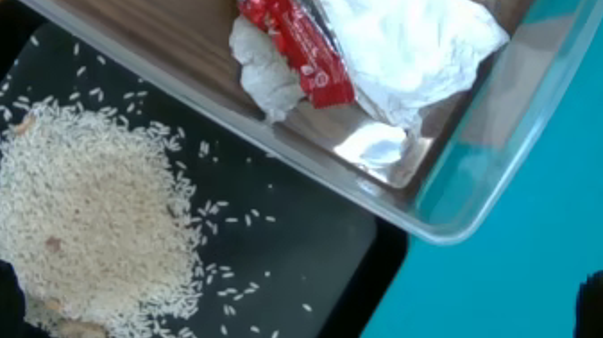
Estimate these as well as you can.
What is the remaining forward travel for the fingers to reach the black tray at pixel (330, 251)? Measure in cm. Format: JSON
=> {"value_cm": 21.1}
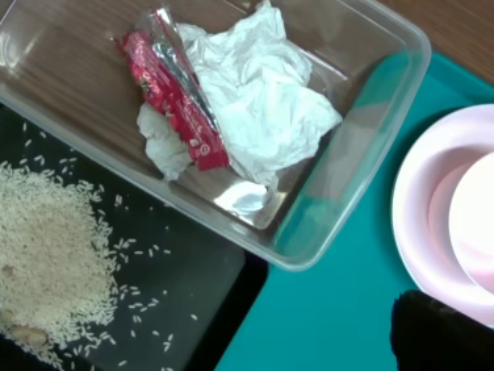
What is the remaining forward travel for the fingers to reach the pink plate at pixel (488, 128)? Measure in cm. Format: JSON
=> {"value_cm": 27.5}
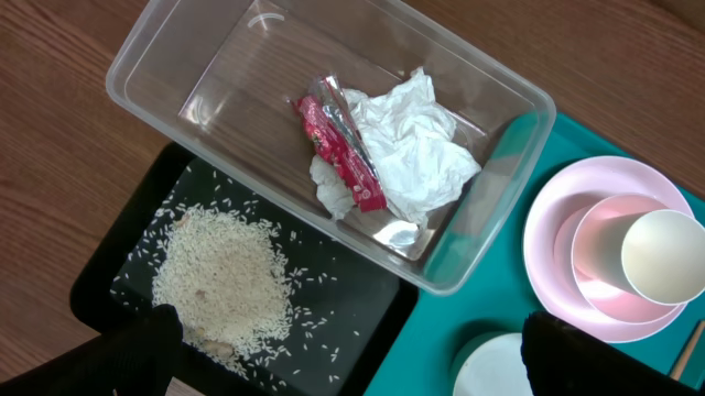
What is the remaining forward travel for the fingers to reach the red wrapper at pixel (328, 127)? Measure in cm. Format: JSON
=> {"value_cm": 24.8}
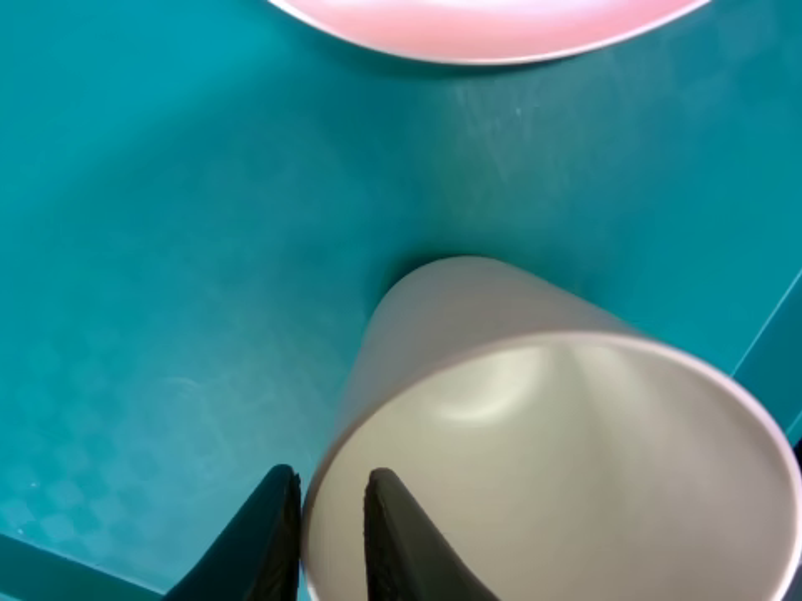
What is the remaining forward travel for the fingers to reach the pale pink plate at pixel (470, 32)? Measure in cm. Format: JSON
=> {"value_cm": 6.9}
